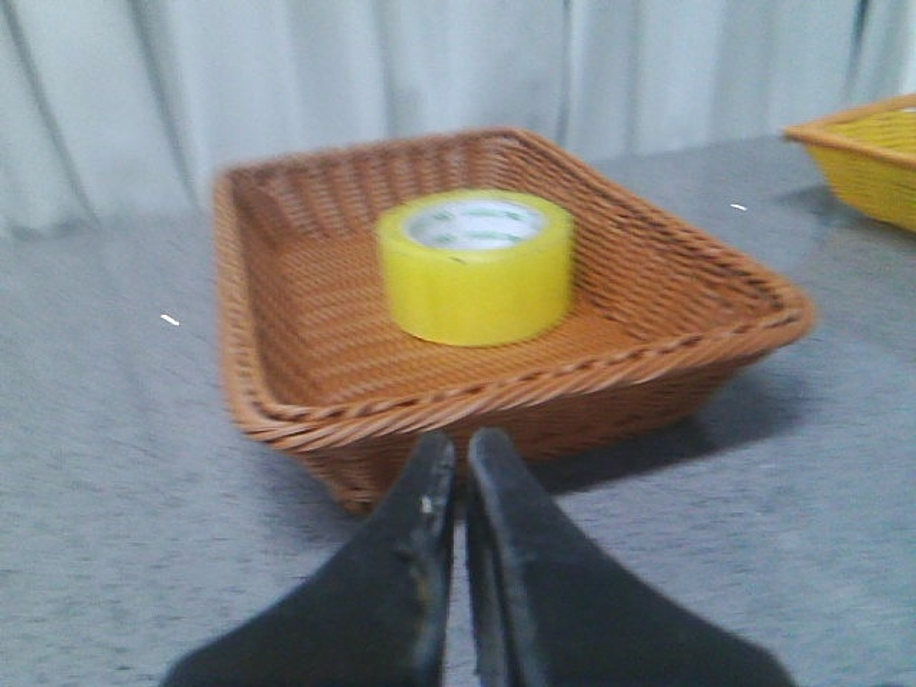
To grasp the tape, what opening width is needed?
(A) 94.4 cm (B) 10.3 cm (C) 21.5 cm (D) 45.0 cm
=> B
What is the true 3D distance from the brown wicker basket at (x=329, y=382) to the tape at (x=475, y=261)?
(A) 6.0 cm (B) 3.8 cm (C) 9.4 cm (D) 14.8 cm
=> C
